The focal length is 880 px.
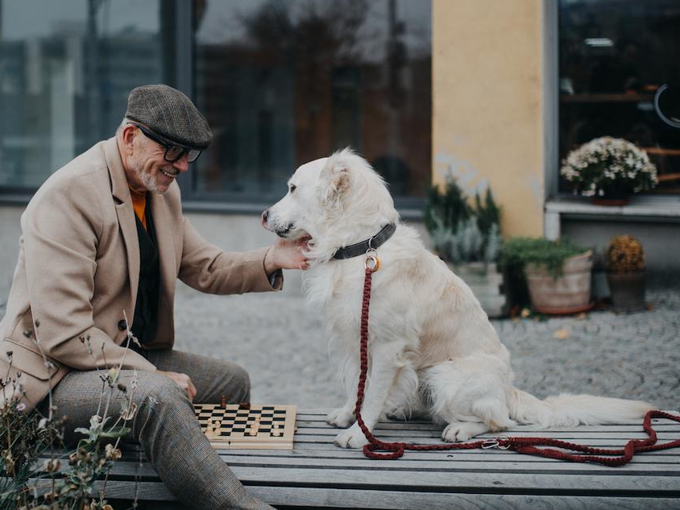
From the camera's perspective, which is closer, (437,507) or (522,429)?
(437,507)

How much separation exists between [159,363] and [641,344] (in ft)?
13.9

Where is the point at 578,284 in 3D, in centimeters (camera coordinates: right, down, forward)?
(205, 26, 764)

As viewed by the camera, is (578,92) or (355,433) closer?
(355,433)

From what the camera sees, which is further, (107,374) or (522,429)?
(522,429)

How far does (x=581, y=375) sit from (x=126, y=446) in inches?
141

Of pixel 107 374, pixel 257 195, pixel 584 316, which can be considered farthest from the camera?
pixel 257 195

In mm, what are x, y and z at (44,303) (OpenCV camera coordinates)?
(-1025, 168, 3011)

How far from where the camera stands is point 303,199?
3501 mm

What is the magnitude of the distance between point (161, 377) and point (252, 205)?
6.10 m

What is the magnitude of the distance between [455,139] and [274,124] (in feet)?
8.16

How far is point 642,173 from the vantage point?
325 inches

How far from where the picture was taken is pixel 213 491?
9.39 feet

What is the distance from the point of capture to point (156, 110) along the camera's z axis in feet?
10.5

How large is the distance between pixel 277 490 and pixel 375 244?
1.02 m

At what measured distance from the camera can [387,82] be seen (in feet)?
31.0

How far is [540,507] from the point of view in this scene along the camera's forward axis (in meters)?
2.97

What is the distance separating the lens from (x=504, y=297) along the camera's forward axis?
7638mm

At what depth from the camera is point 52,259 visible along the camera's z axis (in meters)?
3.05

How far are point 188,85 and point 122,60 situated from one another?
1.08 metres

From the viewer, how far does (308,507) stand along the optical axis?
121 inches

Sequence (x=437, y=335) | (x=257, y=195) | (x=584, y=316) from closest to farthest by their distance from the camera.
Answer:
(x=437, y=335)
(x=584, y=316)
(x=257, y=195)

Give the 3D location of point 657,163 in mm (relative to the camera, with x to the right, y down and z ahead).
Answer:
(3123, -896, 8754)
